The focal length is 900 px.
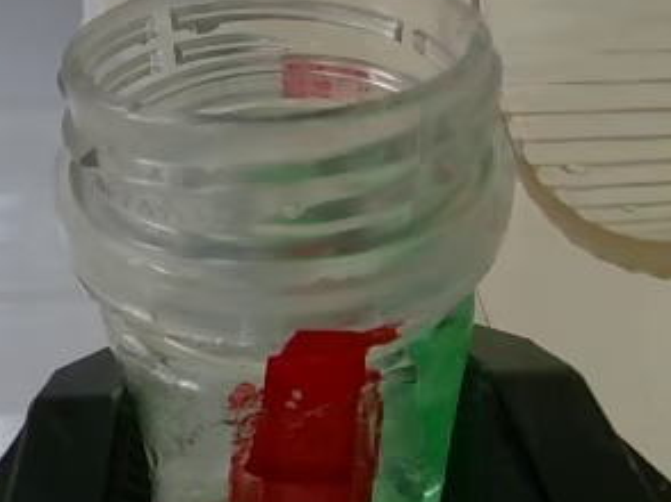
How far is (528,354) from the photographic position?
8.3 cm

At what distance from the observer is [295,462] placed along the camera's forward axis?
71 mm

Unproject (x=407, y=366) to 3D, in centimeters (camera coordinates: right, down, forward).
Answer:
(0.5, 0.9, 7.1)

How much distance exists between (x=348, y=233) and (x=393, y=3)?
2.5cm

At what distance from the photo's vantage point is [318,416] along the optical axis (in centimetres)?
6.9

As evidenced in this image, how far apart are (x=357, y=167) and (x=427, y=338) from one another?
1.6cm

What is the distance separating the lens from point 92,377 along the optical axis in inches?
3.05

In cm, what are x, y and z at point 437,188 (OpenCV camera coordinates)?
(0.7, -0.4, 6.6)

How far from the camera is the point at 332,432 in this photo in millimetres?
70

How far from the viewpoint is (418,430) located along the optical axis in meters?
0.076

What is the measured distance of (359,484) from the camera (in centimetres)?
7.4

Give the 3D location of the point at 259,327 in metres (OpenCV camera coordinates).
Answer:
(-0.006, 0.006, 0.065)

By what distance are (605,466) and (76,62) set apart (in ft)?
0.168

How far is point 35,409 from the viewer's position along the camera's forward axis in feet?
0.235

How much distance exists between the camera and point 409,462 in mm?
77
